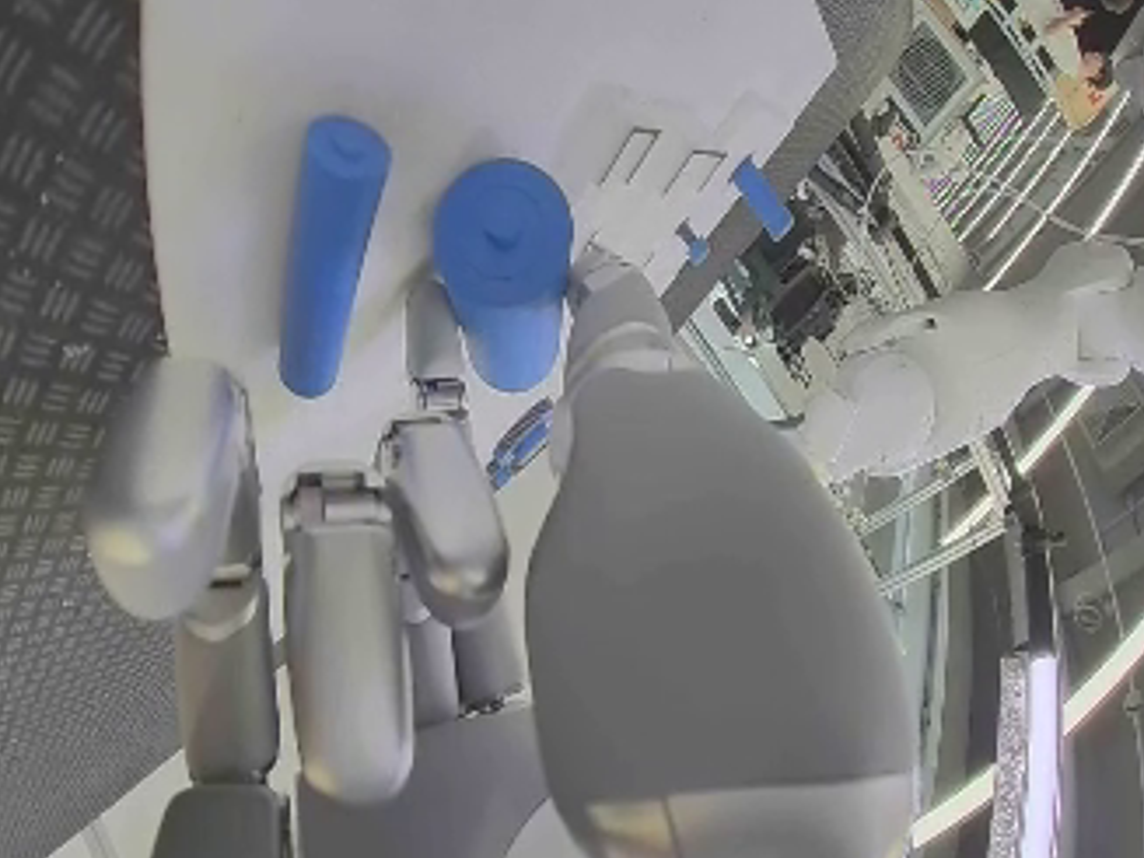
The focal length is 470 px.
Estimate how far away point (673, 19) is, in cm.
11.1
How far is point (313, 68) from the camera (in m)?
0.060
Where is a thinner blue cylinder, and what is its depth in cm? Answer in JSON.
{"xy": [330, 246], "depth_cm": 6.9}
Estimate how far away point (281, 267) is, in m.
0.084
